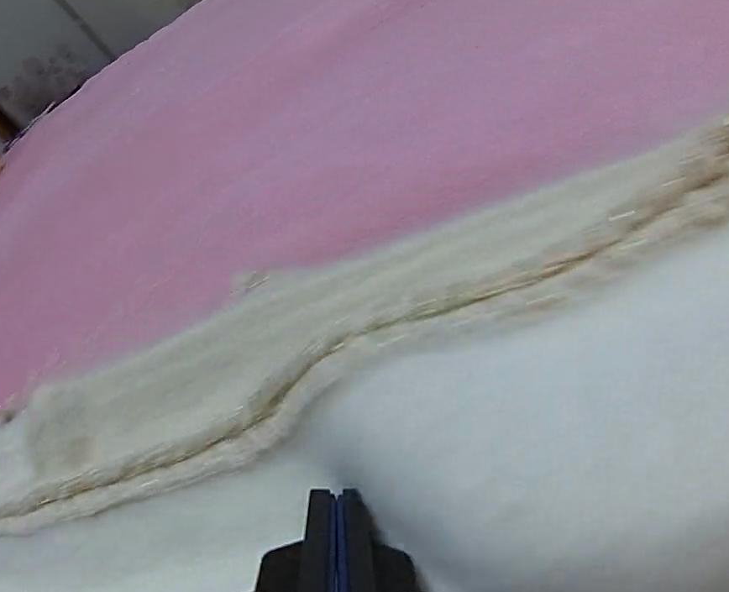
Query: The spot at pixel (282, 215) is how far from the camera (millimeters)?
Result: approx. 226 millimeters
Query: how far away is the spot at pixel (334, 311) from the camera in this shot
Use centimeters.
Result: approx. 15.0 centimeters
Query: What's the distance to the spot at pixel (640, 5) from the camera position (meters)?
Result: approx. 0.214 meters
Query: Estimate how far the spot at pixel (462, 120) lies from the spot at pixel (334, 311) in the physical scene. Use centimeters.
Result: approx. 11.2 centimeters
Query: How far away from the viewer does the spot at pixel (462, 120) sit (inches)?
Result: approx. 8.2 inches
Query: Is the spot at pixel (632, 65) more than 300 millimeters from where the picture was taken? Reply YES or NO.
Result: NO
